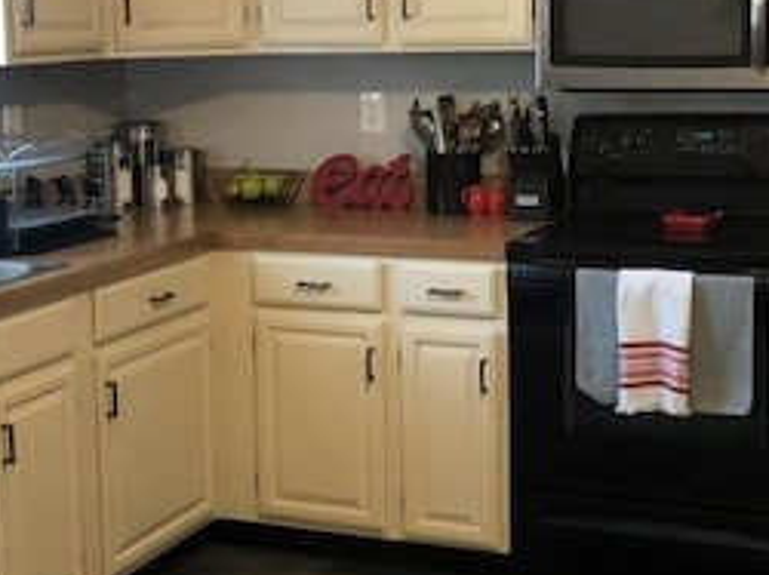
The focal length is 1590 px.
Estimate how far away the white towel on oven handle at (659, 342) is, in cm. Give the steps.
Edges: (655, 269), (655, 414)
Actual size: about 32.3 cm
Size in the image = 414 - 269 = 145 px
Distance from the camera = focal length * actual size / size in the image = 1590 * 32.3 / 145 = 354.2 cm
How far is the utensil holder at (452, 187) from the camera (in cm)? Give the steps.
Edges: (452, 151), (452, 216)
Actual size: about 17.3 cm
Size in the image = 216 - 151 = 65 px
Distance from the camera = focal length * actual size / size in the image = 1590 * 17.3 / 65 = 423.2 cm
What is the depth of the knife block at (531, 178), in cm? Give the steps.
Edges: (534, 140), (534, 220)
Actual size: about 20.9 cm
Size in the image = 220 - 140 = 80 px
Distance from the camera = focal length * actual size / size in the image = 1590 * 20.9 / 80 = 415.4 cm
